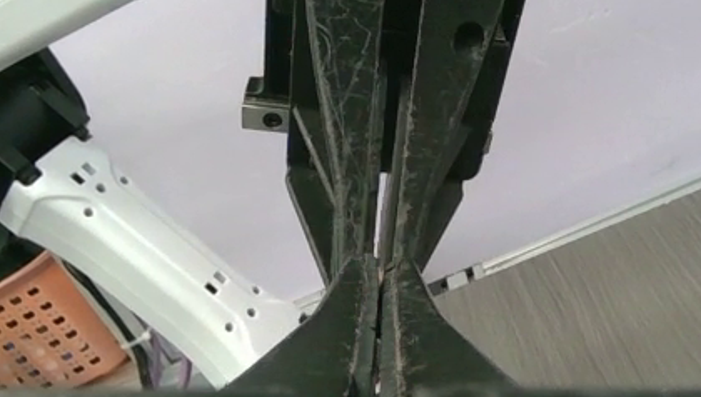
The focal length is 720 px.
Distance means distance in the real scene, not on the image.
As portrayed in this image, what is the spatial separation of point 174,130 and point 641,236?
468mm

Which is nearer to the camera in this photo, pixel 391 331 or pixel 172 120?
pixel 391 331

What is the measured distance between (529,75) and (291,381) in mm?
680

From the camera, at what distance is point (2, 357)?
853mm

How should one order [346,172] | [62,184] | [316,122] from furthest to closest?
[62,184] > [316,122] > [346,172]

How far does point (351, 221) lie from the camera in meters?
0.17

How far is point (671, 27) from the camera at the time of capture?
0.70 meters

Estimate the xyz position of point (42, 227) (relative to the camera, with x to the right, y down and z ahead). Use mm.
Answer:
(-181, 17, 436)

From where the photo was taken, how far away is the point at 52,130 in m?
0.44

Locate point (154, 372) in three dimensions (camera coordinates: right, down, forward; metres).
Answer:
(-0.218, 0.194, 0.821)

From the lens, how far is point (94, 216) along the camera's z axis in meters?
0.43

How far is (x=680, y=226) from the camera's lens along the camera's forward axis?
639 millimetres

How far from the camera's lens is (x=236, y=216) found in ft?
2.59

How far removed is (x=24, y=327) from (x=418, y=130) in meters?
0.79

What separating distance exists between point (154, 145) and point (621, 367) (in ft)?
1.62

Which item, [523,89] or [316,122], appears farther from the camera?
[523,89]

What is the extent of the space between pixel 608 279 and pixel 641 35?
25.5cm

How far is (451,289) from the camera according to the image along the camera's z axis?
0.72 metres

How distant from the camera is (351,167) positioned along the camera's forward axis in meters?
0.17

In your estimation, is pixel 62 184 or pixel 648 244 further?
pixel 648 244

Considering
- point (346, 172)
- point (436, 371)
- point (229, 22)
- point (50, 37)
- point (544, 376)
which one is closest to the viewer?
point (436, 371)

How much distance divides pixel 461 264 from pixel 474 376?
74.9 cm

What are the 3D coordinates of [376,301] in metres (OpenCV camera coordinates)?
(0.004, 0.016, 0.117)
